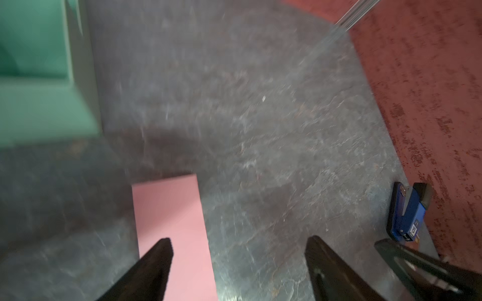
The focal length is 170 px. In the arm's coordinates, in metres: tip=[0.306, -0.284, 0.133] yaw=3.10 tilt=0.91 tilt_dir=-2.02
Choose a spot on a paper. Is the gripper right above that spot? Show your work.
Paper: at (169, 221)
Going straight down, the gripper lands at: (191, 228)
Offset right in the image ≈ -0.025 m
Offset up in the image ≈ 0.007 m
Image right, in the arm's axes = (cos(yaw), sin(yaw)) = (cos(3.10), sin(3.10)) = (-0.999, 0.042)
Image up, in the arm's axes = (-sin(yaw), cos(yaw)) = (-0.042, -0.999)
Move = offset right × image right + offset up × image up = -0.025 × (-0.999, 0.042) + 0.007 × (-0.042, -0.999) = (0.025, -0.008) m
New position = tip + move = (0.306, -0.284) + (0.025, -0.008) = (0.331, -0.292) m
Distance to move = √(0.025² + (-0.008)²) = 0.026 m
Lined up (within 0.02 m)? 0.026 ≥ 0.02, so no
